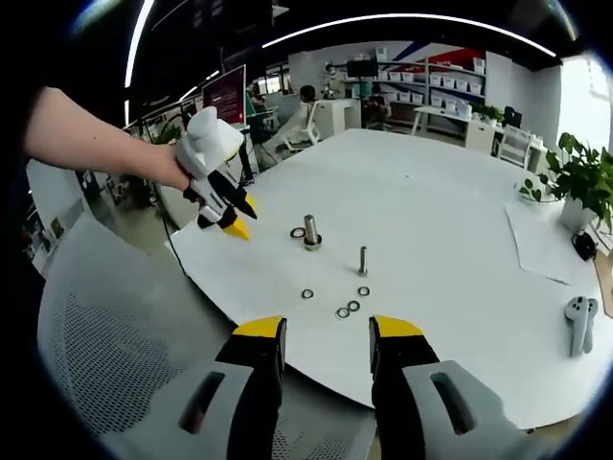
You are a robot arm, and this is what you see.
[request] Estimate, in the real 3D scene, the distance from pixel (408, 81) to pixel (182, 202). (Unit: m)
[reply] 6.23 meters
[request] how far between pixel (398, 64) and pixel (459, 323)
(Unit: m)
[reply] 6.64 meters
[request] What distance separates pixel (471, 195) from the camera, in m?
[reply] 0.45 meters
